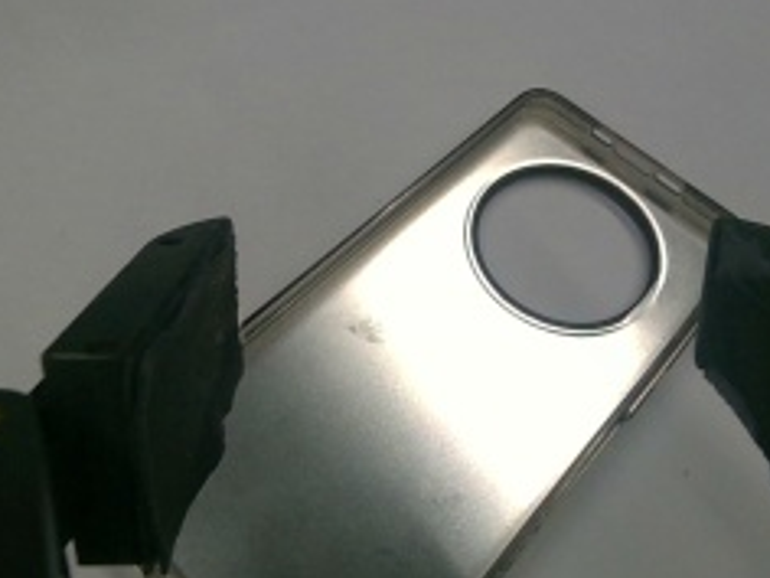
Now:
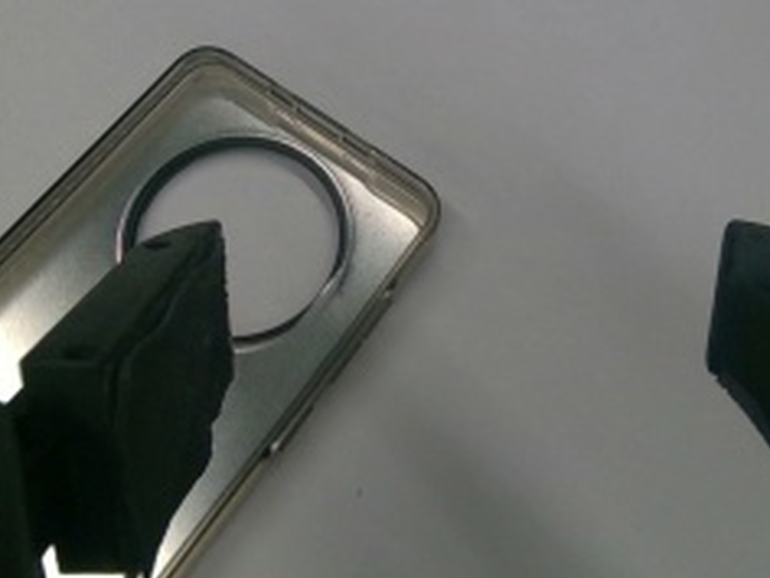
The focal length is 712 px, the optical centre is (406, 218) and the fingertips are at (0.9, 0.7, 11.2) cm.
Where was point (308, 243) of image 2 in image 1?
[623, 253]
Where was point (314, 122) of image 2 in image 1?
[629, 157]
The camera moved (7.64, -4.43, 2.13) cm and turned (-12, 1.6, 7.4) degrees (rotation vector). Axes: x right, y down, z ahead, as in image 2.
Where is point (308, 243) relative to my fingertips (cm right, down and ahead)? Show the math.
Match in image 1: (623, 253)
Lens distortion: small
With the camera's turn undone = (623, 253) rotated by (12, -1.6, -7.4) degrees = (598, 76)
Disparity in x = 598 - 308 = 290 px
Pixels from centre = 598 - 406 = 192 px
Depth = (focal length * move right - pixels from centre * move ahead) / disparity = (712 * 7.64 - 192 * 2.13) / 290 = (5439.68 - 408.96) / 290 = 5030.72 / 290 = 17.3 cm
Right of the camera = (x - centre x) * depth / focal length = (308 - 406) * 17.3 / 712 = -2.4 cm
Down from the camera = (y - centre y) * depth / focal length = (243 - 218) * 17.3 / 712 = 0.6 cm
Offset = (right, down, depth) - fingertips = (-2.4, 0.6, 17.3) - (0.9, 0.7, 11.2) = (-3.3, -0.1, 6.1) cm
Between the fingers? no
